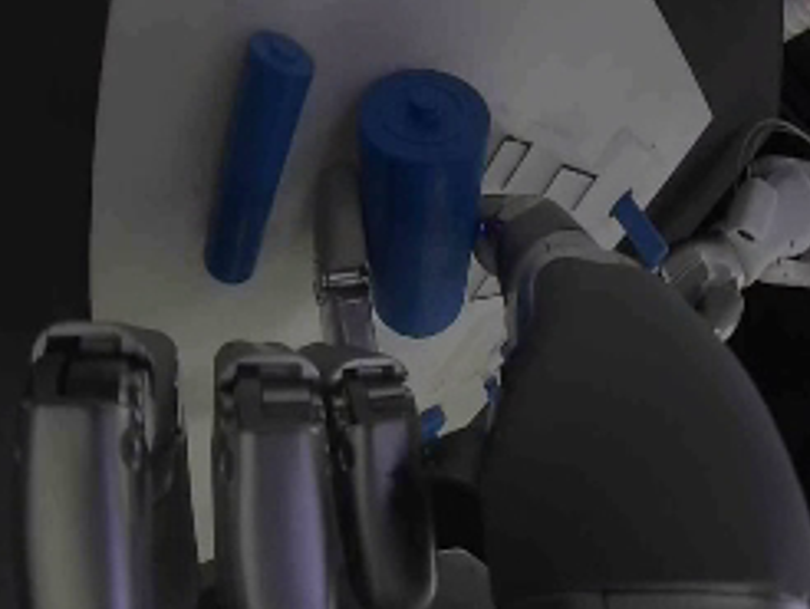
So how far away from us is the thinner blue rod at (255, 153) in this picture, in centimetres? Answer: 8.7
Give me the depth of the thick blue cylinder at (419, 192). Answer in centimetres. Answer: 10.3
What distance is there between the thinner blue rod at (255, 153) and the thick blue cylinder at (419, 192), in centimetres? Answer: 3.8
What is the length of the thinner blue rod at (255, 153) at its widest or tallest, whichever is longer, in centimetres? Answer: 5.1
